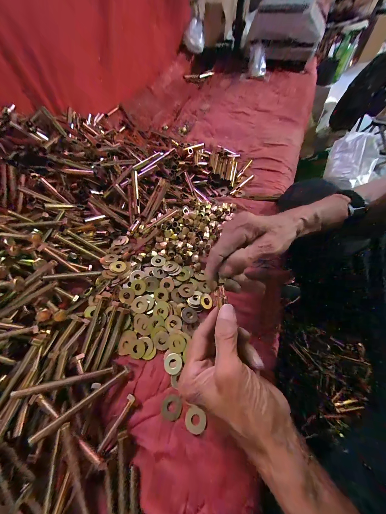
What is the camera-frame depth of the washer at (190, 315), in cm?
27.8
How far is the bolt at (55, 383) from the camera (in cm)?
22.5
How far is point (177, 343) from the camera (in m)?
0.257
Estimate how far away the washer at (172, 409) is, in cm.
22.0
